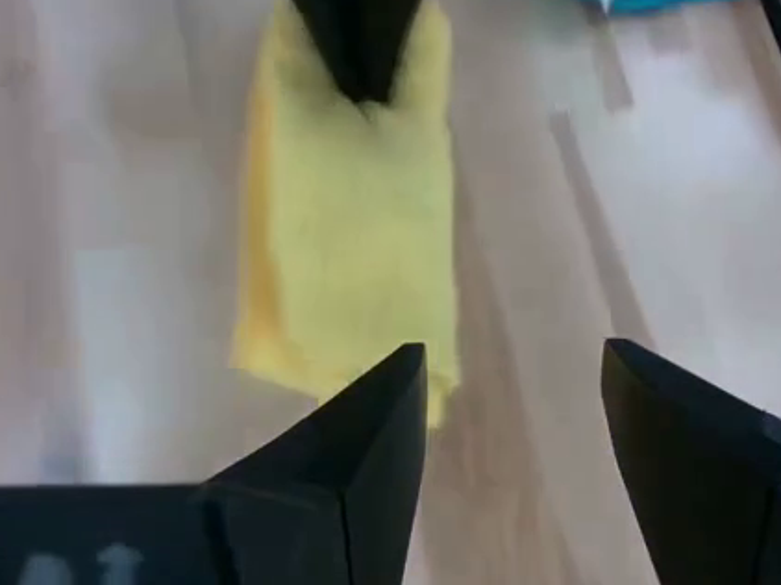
**Question:** In a straight line, how far is the yellow towel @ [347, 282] from the fingertips in millimetres?
**Answer:** 93 millimetres.

